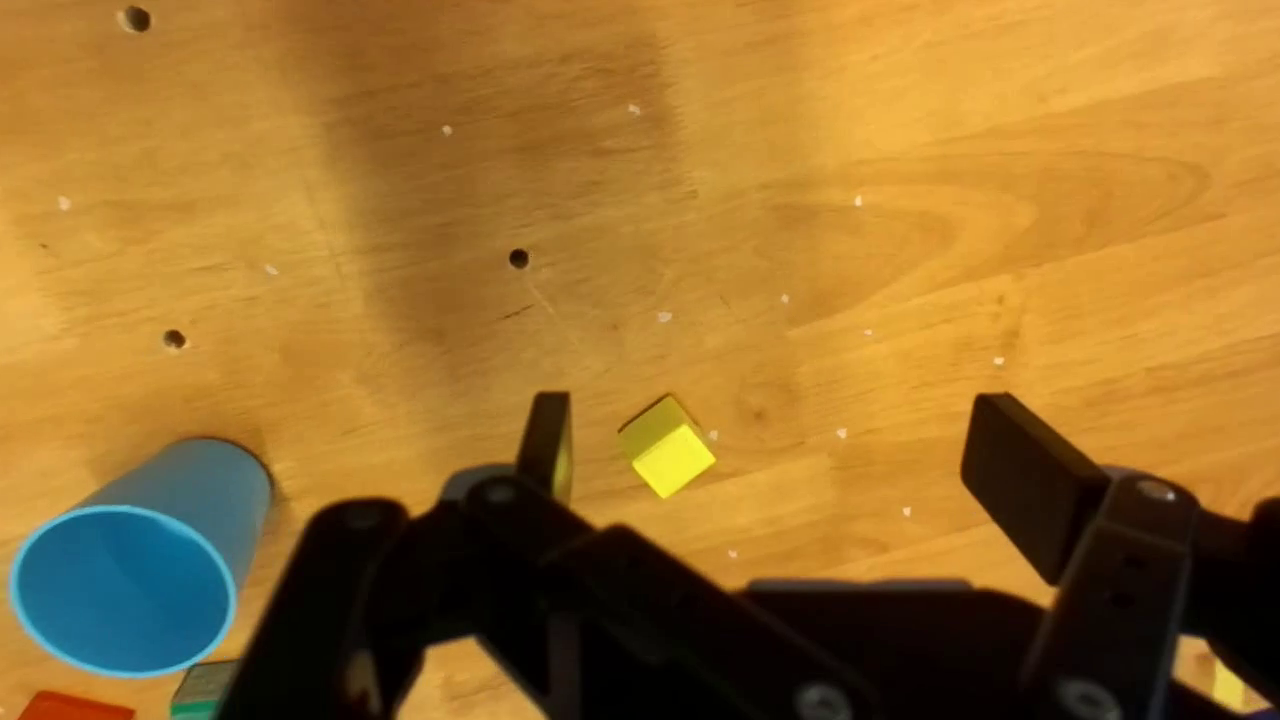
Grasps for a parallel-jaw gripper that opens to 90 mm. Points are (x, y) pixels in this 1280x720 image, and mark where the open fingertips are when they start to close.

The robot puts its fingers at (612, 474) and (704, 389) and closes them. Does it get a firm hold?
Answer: Yes

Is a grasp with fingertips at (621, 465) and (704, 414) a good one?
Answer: Yes

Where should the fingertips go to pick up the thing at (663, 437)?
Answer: [[620, 474], [709, 407]]

